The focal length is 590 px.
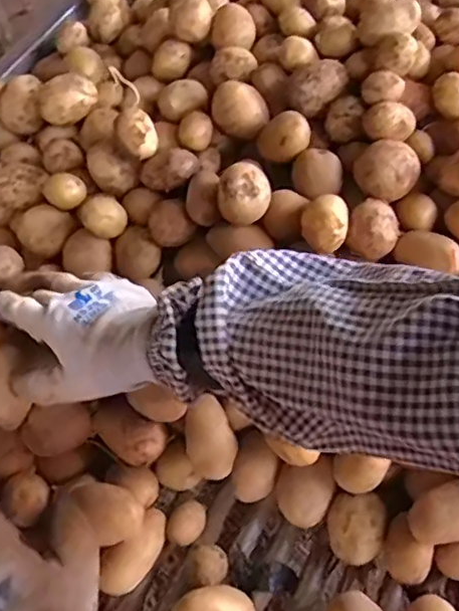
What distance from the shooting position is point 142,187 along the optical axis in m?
0.584

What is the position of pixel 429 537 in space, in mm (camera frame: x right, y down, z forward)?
(149, 170, 441)

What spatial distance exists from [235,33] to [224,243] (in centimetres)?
24.0

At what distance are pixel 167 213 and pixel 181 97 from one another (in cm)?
13.7

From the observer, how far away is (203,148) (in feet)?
1.896

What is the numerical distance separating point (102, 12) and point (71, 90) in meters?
0.172

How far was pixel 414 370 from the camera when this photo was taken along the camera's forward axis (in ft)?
0.972

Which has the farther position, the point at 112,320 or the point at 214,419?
the point at 214,419

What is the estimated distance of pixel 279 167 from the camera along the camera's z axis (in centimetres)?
57.6

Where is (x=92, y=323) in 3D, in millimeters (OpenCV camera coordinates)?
(-96, 12, 439)

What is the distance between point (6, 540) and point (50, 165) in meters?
0.367

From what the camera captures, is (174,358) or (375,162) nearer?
(174,358)

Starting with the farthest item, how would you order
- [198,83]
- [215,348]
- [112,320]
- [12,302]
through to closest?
[198,83], [12,302], [112,320], [215,348]

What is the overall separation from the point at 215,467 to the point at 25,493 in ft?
0.498

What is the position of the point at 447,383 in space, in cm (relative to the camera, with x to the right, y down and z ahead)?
(10.5, 3.7, 28.0)

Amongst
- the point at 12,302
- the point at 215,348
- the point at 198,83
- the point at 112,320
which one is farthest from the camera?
the point at 198,83

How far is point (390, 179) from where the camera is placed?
1.670 ft

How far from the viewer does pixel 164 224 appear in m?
0.550

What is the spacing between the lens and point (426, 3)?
59.4cm

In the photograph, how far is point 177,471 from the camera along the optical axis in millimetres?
520

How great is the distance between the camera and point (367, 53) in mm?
556

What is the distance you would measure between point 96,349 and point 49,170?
11.05 inches
